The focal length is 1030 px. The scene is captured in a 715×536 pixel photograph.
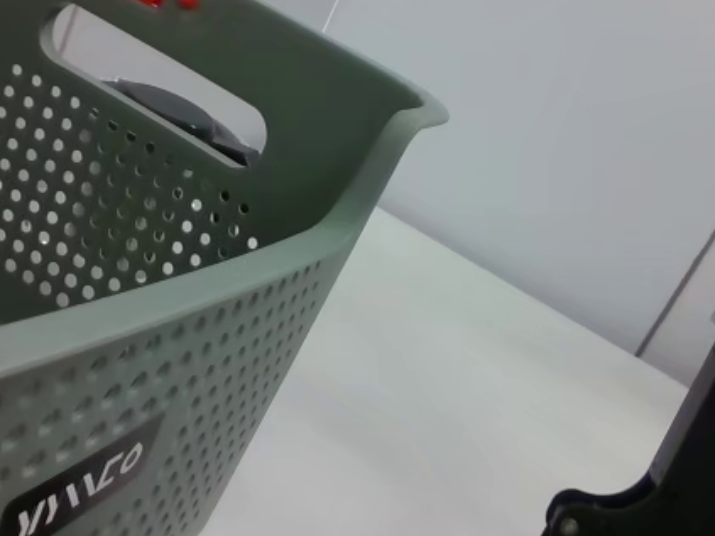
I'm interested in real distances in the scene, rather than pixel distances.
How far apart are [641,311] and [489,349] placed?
23.3 cm

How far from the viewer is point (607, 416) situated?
0.720 m

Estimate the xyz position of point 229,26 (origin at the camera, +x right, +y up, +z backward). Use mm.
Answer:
(-50, 95, -399)

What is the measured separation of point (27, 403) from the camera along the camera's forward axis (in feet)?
0.622

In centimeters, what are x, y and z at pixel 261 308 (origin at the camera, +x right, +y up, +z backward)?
(-2.7, -1.1, -28.4)

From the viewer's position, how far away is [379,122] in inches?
14.74

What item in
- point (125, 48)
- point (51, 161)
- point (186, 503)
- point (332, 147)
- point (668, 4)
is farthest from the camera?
point (668, 4)

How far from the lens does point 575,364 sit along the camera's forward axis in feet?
2.573

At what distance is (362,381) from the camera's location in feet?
1.947

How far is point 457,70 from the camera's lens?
0.914 m

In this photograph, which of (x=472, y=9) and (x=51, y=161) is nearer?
(x=51, y=161)

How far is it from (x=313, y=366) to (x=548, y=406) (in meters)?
0.187

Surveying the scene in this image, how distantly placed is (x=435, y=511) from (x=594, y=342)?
391 mm

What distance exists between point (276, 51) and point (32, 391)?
0.760 feet

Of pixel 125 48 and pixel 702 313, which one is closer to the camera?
pixel 125 48

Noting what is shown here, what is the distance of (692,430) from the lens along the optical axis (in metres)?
0.296

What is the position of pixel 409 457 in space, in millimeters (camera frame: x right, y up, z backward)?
(27, -98, -541)

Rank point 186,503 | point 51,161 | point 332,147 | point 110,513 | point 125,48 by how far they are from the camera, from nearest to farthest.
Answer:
1. point 110,513
2. point 186,503
3. point 332,147
4. point 51,161
5. point 125,48

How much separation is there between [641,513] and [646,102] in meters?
0.623

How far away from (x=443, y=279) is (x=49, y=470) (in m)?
0.629

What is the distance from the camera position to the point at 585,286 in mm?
921

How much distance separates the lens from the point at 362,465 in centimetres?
51.0
